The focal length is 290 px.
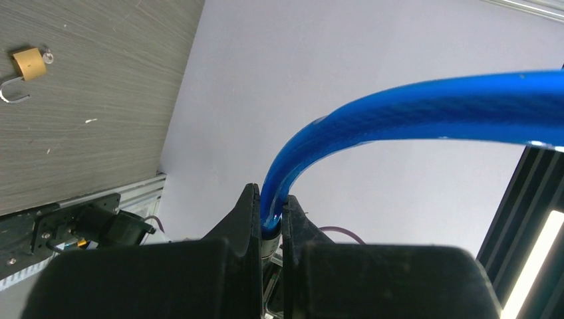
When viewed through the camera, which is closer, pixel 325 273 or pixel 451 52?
pixel 325 273

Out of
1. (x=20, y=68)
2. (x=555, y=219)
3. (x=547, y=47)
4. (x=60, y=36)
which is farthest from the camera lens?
(x=555, y=219)

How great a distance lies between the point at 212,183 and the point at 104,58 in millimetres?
444

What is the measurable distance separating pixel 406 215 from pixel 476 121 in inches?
31.90

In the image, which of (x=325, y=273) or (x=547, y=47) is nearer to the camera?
(x=325, y=273)

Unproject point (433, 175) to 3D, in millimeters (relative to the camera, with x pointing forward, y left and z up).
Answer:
(780, -415, -40)

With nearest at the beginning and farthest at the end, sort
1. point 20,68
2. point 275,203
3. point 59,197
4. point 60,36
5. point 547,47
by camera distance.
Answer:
point 275,203 → point 20,68 → point 60,36 → point 59,197 → point 547,47

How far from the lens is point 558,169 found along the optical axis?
1636 millimetres

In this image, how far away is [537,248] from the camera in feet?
5.499

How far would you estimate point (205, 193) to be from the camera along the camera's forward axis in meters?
0.859

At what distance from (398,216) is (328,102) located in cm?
37.3

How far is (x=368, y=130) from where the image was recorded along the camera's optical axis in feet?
0.274

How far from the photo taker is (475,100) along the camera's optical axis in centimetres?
6.4

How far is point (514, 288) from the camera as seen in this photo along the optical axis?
1702mm

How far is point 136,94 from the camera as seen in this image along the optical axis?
0.623 metres

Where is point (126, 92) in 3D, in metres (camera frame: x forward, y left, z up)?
(0.589, 0.321, 0.141)

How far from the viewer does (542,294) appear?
1.668 metres

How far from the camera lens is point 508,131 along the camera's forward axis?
2.52 inches

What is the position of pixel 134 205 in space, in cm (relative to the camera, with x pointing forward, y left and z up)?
(75.8, 39.3, -11.9)

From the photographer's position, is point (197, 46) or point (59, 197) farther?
point (197, 46)

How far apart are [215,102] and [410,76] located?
0.540 m

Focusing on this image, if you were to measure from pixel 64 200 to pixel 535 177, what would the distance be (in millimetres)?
2204

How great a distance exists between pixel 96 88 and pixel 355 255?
59.7 centimetres
